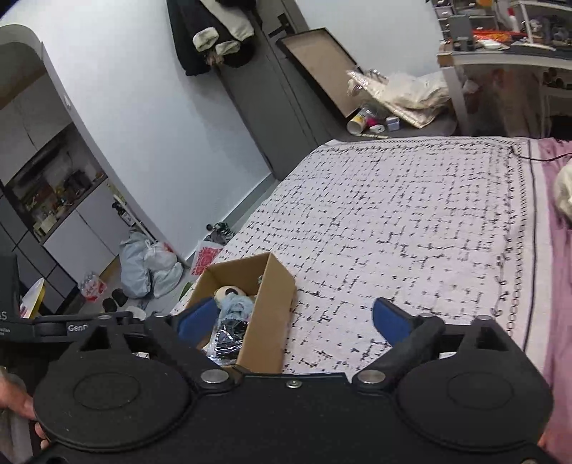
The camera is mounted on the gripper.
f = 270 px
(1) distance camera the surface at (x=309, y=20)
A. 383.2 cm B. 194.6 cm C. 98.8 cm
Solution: C. 98.8 cm
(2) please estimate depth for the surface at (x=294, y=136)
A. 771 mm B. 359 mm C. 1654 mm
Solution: C. 1654 mm
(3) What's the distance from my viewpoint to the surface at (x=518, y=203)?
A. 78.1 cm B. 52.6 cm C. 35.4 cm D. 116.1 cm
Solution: C. 35.4 cm
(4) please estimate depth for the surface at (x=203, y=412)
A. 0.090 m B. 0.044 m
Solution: B. 0.044 m
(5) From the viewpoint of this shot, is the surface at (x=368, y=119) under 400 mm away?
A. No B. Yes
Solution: A. No
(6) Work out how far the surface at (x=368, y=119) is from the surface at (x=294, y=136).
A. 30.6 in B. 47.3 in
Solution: A. 30.6 in
